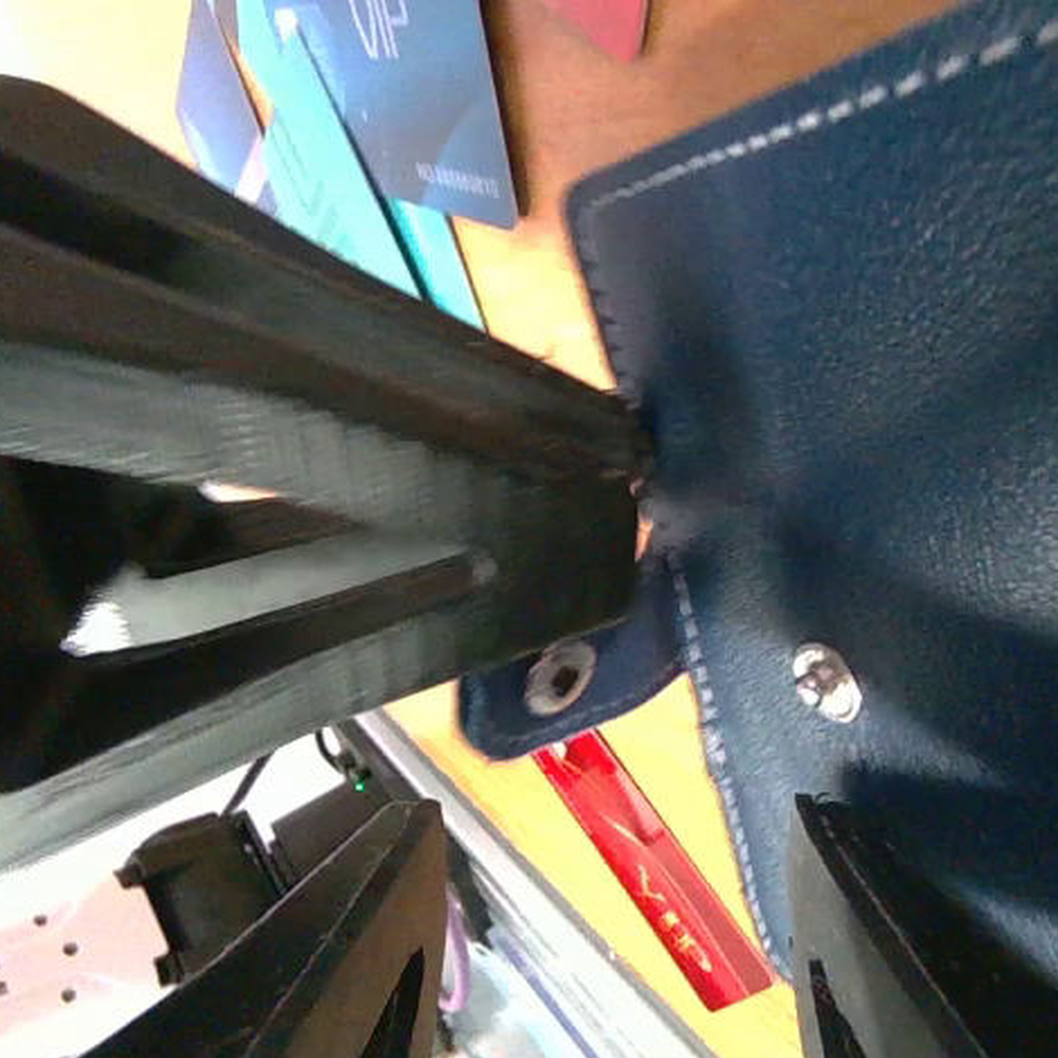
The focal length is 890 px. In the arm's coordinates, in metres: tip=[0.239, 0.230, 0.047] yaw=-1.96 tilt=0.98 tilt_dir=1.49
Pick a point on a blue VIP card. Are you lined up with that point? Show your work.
Blue VIP card: pixel (404, 66)
Spot straight below the gripper: (766, 751)
Offset right in the image ≈ -0.102 m
Offset up in the image ≈ 0.054 m
Image right, in the arm's axes = (cos(yaw), sin(yaw)) = (cos(-1.96), sin(-1.96)) = (-0.379, -0.925)
Image up, in the arm's axes = (-sin(yaw), cos(yaw)) = (0.925, -0.379)
Move = offset right × image right + offset up × image up = -0.102 × (-0.379, -0.925) + 0.054 × (0.925, -0.379) = (0.089, 0.074) m
Goal = tip + move = (0.239, 0.230) + (0.089, 0.074) = (0.328, 0.304) m
Length of the move = √(0.089² + 0.074²) = 0.116 m
Lined up (within 0.02 m)? 0.116 ≥ 0.02, so no
